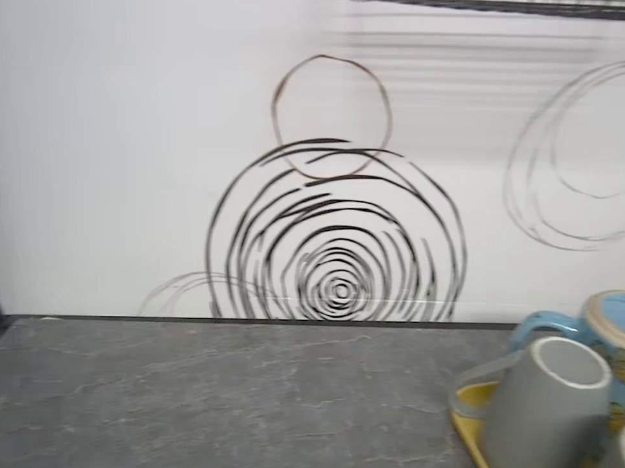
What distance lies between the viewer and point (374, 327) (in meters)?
0.500

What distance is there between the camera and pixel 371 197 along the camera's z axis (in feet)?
1.635

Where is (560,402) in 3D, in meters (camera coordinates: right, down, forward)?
(0.176, 0.113, 0.292)

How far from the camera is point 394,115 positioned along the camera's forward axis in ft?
1.525

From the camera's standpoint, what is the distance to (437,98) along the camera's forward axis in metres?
0.457

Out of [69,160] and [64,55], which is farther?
[69,160]

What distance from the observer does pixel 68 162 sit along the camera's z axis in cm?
48.8

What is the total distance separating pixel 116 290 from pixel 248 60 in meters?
0.300

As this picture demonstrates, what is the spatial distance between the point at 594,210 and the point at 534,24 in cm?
20.7

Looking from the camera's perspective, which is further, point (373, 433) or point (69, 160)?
point (69, 160)

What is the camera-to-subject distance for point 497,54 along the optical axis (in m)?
0.440

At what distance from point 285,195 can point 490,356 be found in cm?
28.3

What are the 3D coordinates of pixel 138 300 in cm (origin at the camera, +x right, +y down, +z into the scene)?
(-21.8, 8.1, 53.8)

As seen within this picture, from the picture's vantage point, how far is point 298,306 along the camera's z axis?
0.544 meters

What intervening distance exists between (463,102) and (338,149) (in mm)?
134

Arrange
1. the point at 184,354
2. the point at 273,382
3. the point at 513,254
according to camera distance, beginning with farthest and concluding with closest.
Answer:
the point at 513,254, the point at 184,354, the point at 273,382

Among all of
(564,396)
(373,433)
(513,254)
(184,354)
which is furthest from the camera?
(513,254)

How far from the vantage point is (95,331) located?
48.3 cm

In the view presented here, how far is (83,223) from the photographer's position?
511mm

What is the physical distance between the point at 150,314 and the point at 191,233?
118 mm

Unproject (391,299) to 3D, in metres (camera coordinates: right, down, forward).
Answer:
(0.100, 0.080, 0.542)

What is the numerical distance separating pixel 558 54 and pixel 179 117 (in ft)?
1.246

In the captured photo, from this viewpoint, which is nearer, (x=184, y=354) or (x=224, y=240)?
(x=184, y=354)
